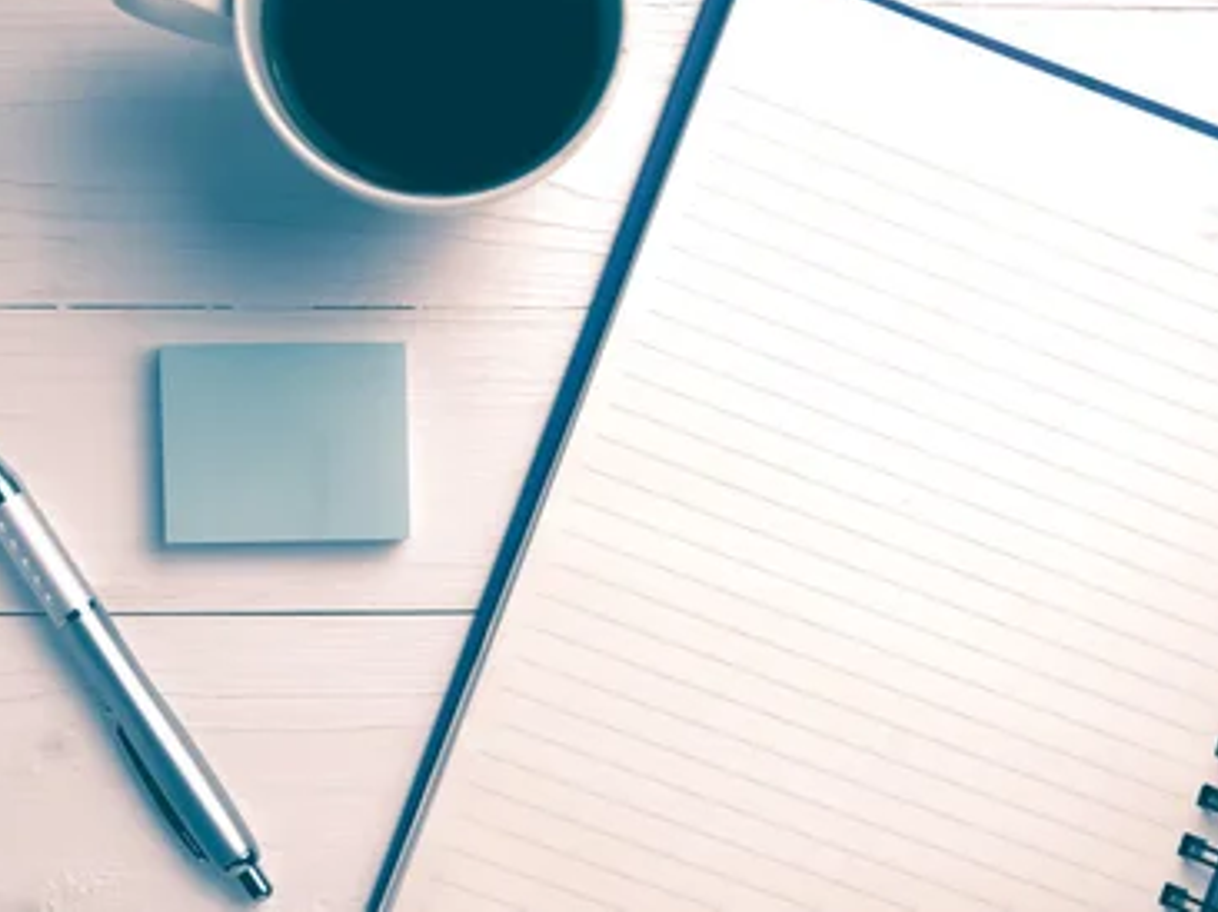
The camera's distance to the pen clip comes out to 54 cm.
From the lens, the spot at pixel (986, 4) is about 56 cm away.
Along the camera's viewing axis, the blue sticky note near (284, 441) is 54 cm out.
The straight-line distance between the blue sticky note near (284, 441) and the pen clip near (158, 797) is 9 cm.
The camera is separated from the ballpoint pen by 54 cm.
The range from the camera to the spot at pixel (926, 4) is 55 cm.
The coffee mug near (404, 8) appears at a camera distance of 50 cm.
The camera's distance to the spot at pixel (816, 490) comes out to 55 cm.
